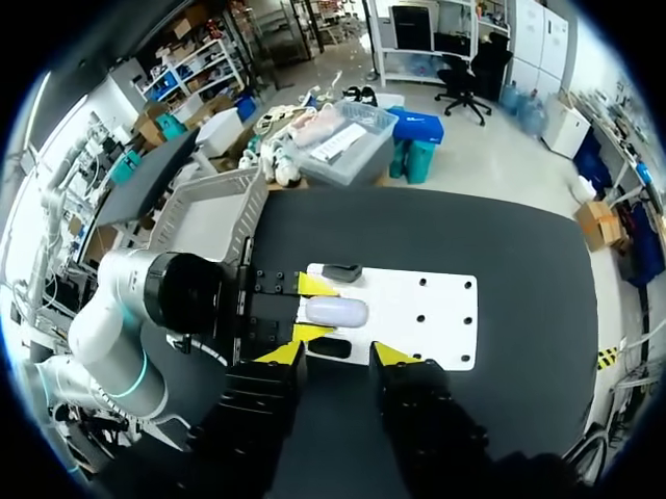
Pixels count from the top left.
Query: Width across the case seen at x=335, y=313, please. I need it in cm. A rough figure will do. Just the number.
Result: 2
Query: Is the box seen at x=213, y=213 farther from the camera than the board seen at x=437, y=313, or is it the other way around?
Result: box
Query: Compute the real length of the case seen at x=335, y=313. I need it in cm. A rough figure will do. Just the number.
Result: 5
Query: The stand seen at x=342, y=272 or the case seen at x=335, y=313: which one is farther away from the camera?
Result: stand
